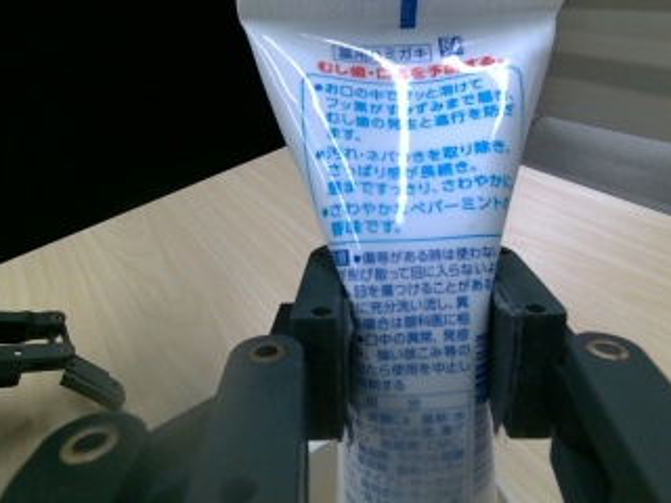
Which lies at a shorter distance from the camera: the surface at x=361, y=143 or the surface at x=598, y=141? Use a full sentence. Of the surface at x=361, y=143 and the surface at x=598, y=141, nearest the camera position is the surface at x=361, y=143.
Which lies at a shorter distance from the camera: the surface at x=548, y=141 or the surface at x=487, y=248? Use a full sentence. Of the surface at x=548, y=141 and the surface at x=487, y=248, nearest the camera position is the surface at x=487, y=248.
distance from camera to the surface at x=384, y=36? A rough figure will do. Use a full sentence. From the viewpoint of this photo, the surface at x=384, y=36 is 80 millimetres away.
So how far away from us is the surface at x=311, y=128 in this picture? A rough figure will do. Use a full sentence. Relative to the camera, the surface at x=311, y=128 sits at a depth of 84 millimetres.
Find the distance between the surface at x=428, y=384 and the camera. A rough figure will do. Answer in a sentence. The distance between the camera and the surface at x=428, y=384 comes out to 86 millimetres.
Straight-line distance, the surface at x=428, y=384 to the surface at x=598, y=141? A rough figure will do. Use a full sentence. Going straight from the surface at x=428, y=384 to the surface at x=598, y=141 covers 1602 millimetres.
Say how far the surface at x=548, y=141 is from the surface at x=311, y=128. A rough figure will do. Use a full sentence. In the real scene, the surface at x=548, y=141 and the surface at x=311, y=128 are separated by 1707 millimetres, point to point.
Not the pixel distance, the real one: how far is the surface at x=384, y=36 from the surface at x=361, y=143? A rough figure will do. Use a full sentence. The direct distance between the surface at x=384, y=36 and the surface at x=361, y=143 works out to 19 millimetres.
